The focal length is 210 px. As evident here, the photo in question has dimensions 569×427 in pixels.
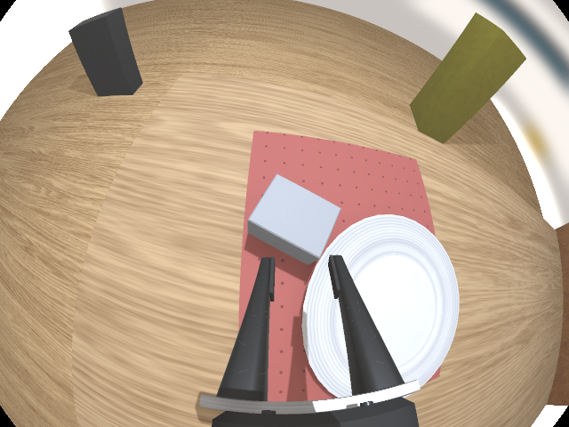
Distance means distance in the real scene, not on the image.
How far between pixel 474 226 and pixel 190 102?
581 mm

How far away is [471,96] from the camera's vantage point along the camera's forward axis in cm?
92.8

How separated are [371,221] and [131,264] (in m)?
0.298

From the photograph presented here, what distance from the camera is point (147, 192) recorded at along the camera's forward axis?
0.235 meters

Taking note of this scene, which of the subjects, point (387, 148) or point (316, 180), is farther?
point (387, 148)

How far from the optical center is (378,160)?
0.313m

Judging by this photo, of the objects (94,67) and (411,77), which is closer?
(94,67)

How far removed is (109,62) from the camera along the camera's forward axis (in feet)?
2.632

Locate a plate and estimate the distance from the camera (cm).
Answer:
[393, 295], 23.3 cm

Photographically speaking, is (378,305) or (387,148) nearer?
(378,305)

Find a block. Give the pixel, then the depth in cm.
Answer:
[293,220], 20.3 cm

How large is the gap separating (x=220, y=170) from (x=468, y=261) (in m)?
0.438

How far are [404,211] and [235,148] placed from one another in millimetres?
262

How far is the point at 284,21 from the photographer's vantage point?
6.125ft

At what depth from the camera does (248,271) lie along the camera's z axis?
0.222 m

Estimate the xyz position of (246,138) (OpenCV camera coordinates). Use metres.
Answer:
(-0.054, -0.107, 0.287)

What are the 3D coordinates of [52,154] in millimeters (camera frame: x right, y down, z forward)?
(-1664, -425, 833)

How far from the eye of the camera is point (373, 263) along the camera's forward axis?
0.802ft

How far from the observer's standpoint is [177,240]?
221 millimetres
